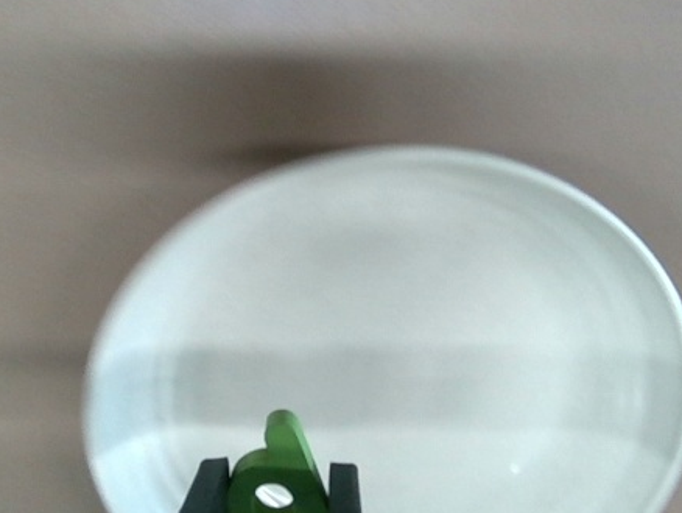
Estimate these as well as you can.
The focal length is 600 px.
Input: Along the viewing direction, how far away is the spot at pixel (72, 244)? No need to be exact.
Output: 19 cm
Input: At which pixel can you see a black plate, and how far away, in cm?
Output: There isn't a black plate in this view.
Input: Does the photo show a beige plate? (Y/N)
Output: Y
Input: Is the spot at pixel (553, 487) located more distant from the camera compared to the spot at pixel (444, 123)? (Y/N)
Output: Y
